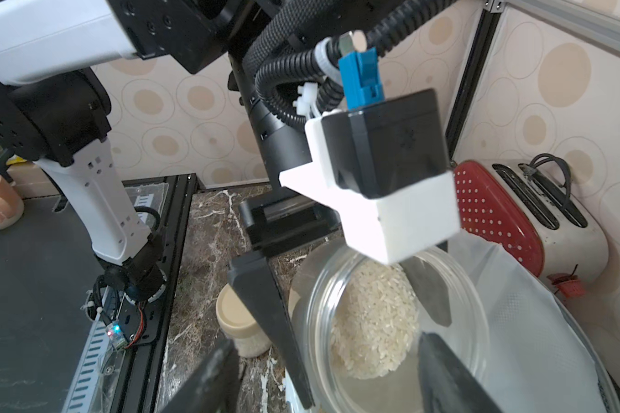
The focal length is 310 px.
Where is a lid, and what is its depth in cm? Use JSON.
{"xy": [236, 320], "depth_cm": 44.2}
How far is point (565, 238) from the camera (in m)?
0.473
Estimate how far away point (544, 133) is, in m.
0.613
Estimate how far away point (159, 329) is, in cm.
53.2
